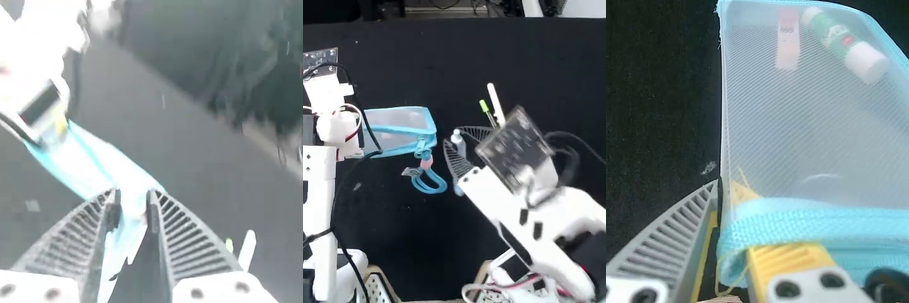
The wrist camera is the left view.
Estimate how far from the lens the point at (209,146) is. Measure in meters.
Roughly 0.511 m.

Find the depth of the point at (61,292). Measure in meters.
I'd estimate 0.074 m.

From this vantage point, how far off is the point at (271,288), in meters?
0.376 m, roughly.

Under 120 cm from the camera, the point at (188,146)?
Yes

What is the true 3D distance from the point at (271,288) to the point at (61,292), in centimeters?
approx 37.9 cm

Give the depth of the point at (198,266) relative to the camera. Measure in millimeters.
Maybe 87 mm.

